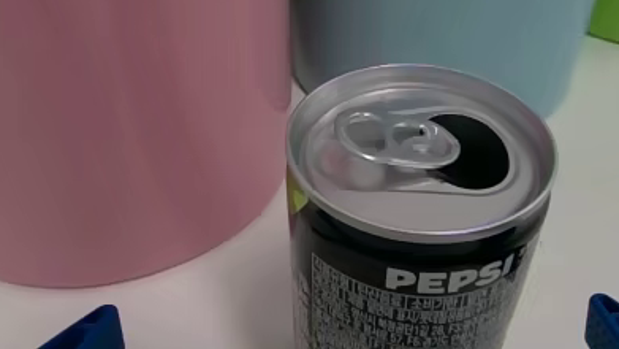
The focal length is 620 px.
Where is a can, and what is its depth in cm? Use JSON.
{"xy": [413, 229], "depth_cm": 10.5}
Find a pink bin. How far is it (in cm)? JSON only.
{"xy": [136, 61], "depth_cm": 17.4}
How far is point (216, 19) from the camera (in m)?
0.185
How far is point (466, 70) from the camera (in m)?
0.263
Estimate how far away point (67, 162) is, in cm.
18.4
